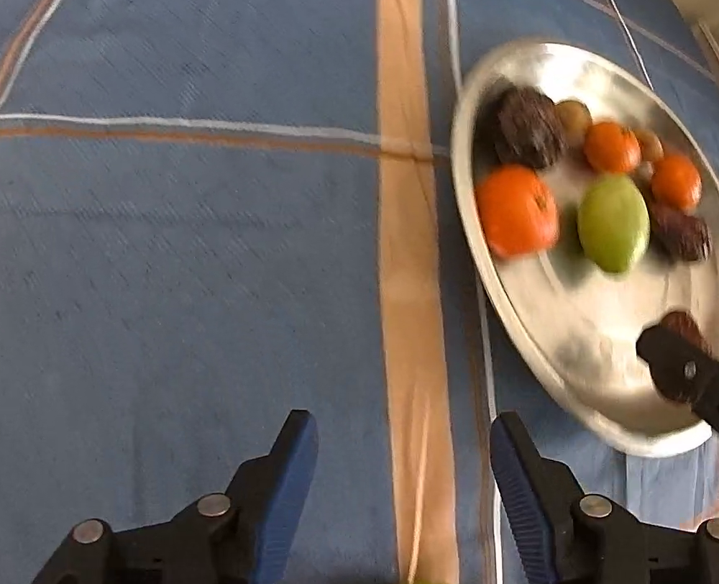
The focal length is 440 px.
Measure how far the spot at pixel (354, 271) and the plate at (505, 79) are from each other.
5.0in.
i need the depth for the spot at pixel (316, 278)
6.6in.
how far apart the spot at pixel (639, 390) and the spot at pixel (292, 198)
7.8in.
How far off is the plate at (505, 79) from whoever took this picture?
7.7in.
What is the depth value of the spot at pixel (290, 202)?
6.8in.
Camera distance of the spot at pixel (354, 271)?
6.8in.
